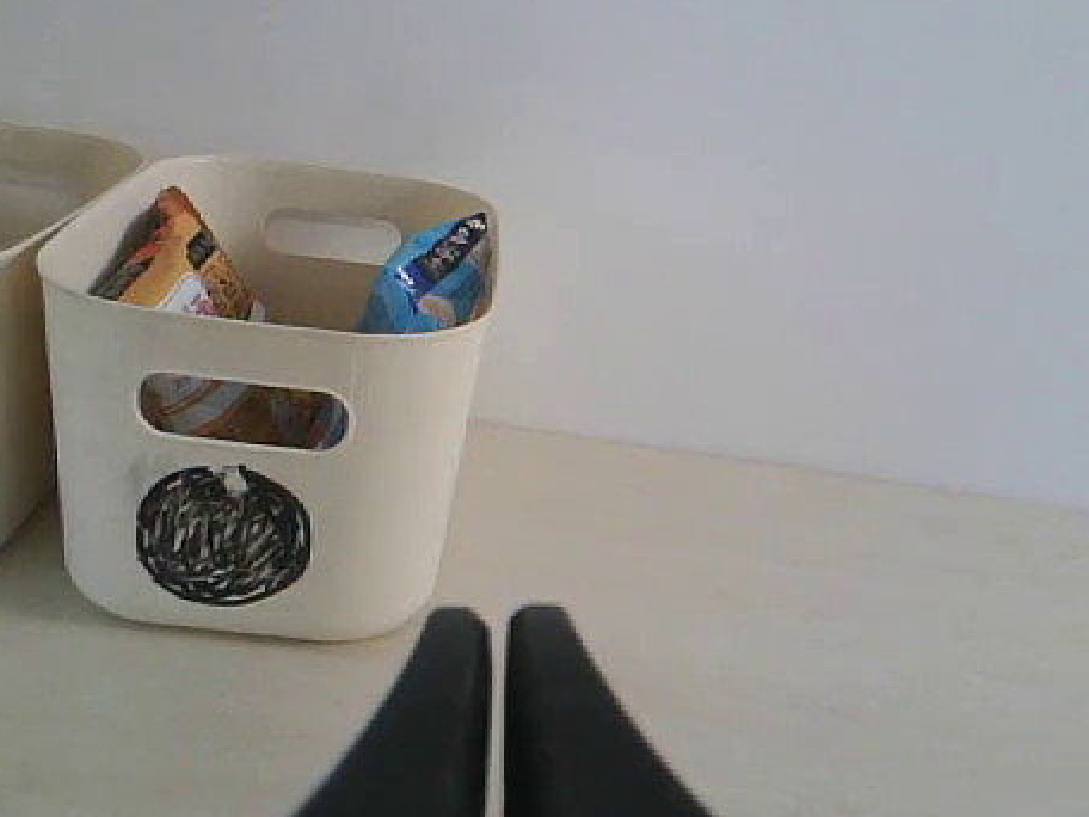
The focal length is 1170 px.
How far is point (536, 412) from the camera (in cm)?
70.8
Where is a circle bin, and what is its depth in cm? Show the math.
Position in the image: (345, 519)
Edge pixels: (52, 374), (465, 420)
Span in the image = √((465 − 52)² + (420 − 374)²) = 416 px
Real span ≈ 15.6 cm
Distance from the camera = focal length × real span / span in the image = 1170 × 15.6 / 416 = 43.9 cm
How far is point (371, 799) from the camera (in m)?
0.080
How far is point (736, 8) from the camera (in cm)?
60.5
